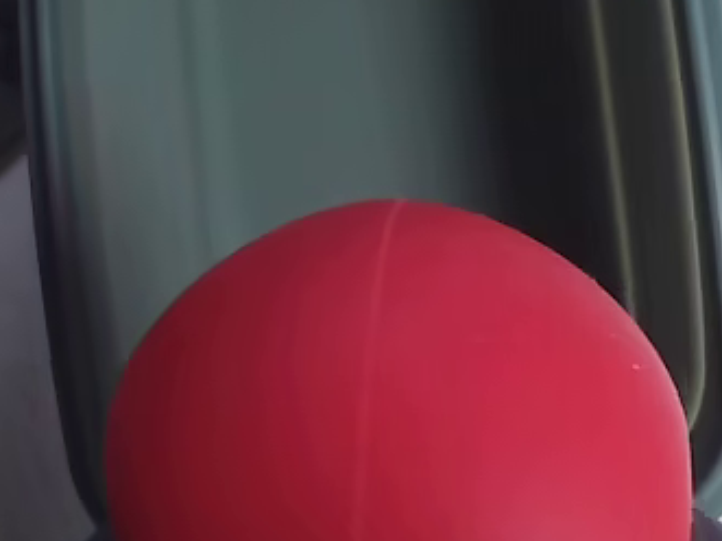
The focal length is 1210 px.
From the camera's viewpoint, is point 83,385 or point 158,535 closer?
point 158,535

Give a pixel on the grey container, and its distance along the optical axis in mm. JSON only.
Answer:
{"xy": [347, 44], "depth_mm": 256}

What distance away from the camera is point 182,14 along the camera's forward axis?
253mm

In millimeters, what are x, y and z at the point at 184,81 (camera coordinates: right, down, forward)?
(-40, -41, 254)

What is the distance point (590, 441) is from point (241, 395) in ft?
0.101

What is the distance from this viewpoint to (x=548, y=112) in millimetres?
248

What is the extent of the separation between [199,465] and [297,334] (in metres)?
0.015

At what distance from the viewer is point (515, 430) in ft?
0.330

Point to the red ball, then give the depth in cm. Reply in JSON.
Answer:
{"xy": [395, 522], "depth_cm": 9.7}

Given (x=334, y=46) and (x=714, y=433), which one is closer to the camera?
(x=714, y=433)

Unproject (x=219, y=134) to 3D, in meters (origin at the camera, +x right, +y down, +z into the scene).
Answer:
(-0.032, -0.030, 0.259)

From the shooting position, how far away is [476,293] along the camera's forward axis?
10.8cm

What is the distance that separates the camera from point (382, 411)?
0.326ft

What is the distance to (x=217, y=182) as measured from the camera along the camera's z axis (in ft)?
0.852

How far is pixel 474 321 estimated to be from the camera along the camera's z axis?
0.345 feet

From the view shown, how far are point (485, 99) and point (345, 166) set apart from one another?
0.033 m

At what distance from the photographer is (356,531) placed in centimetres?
9.7

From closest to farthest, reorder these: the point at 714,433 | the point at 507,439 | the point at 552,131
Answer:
the point at 507,439, the point at 714,433, the point at 552,131

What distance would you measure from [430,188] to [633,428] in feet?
0.497
